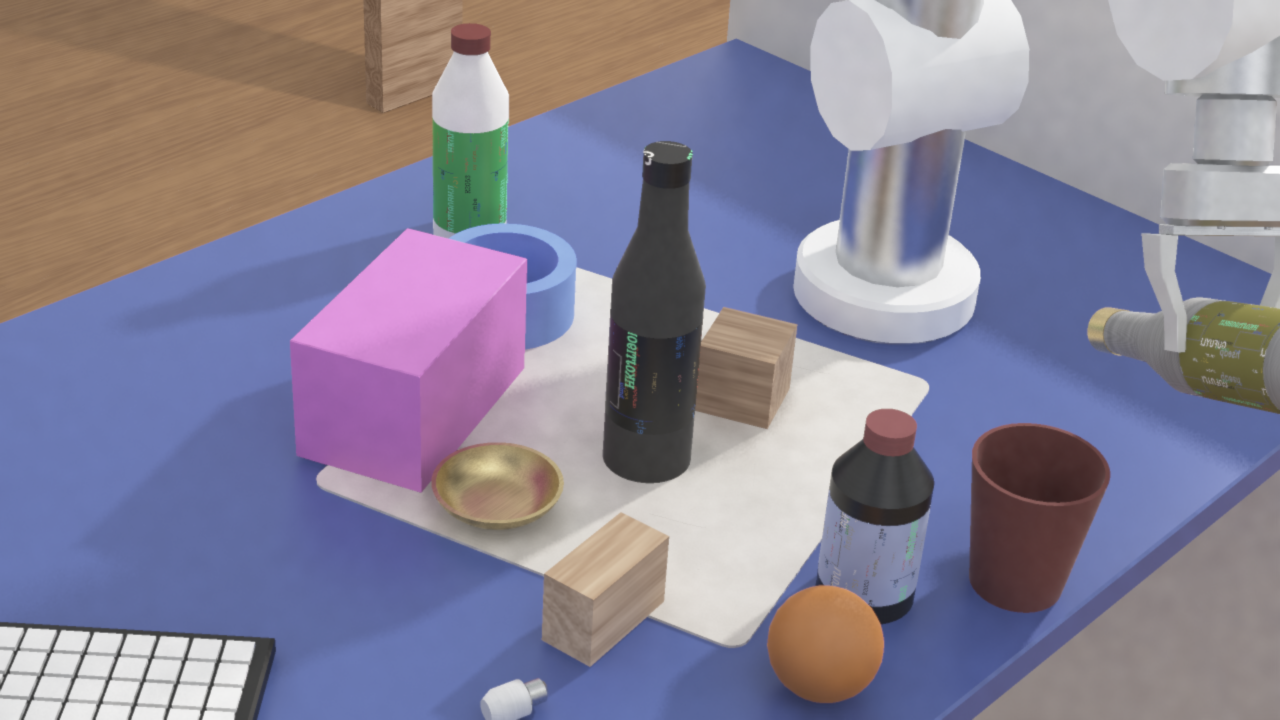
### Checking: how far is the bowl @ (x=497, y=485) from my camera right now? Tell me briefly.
Approximately 1.233 m.

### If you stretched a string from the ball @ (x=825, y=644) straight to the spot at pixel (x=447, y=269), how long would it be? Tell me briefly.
Looks like 0.399 m.

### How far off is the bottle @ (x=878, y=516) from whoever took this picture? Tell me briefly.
1.101 m or so.

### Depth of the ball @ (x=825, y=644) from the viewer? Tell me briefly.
1.049 m or so.

